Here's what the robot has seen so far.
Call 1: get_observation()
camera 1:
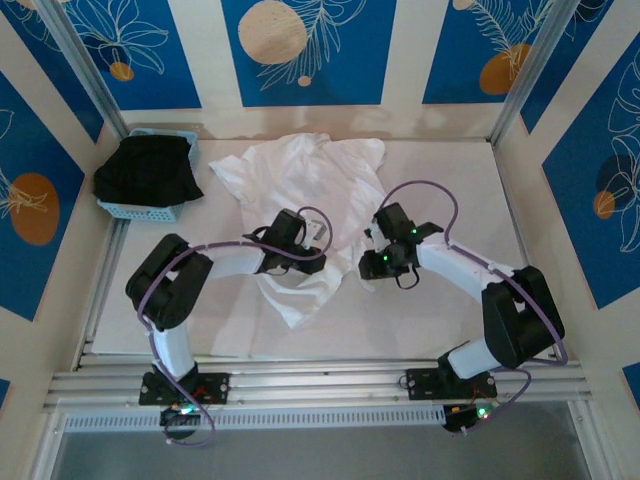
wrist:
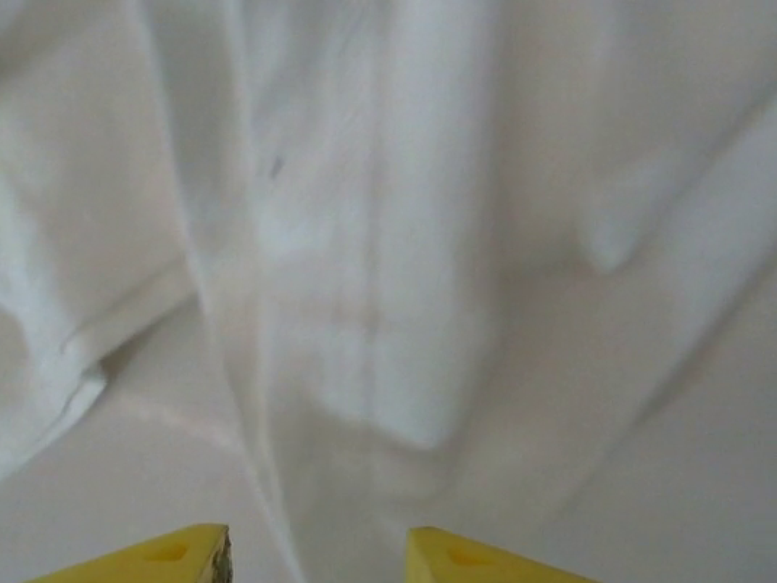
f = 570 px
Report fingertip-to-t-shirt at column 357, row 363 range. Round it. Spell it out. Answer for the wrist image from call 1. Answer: Five centimetres.
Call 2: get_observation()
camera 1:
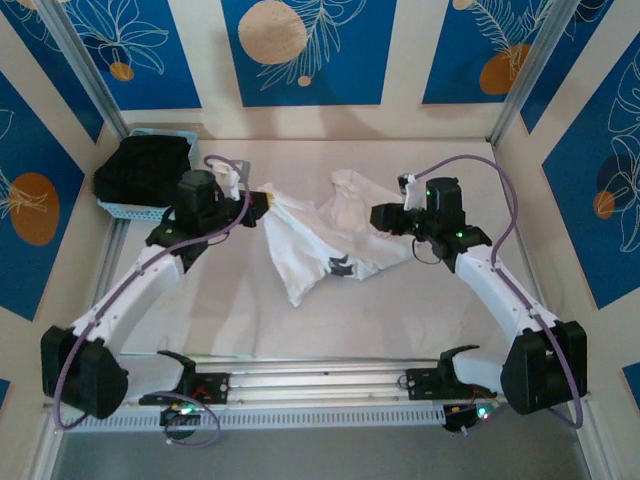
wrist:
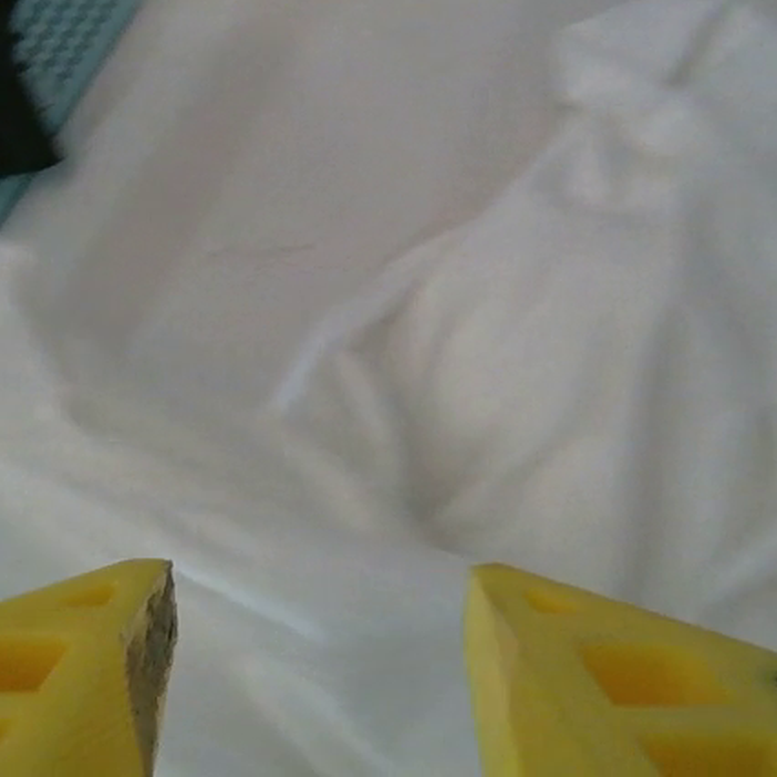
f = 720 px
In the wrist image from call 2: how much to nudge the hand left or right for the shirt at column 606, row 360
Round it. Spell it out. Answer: Ten centimetres right.
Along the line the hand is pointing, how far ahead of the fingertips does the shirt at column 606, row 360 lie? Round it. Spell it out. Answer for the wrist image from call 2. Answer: Fifteen centimetres.
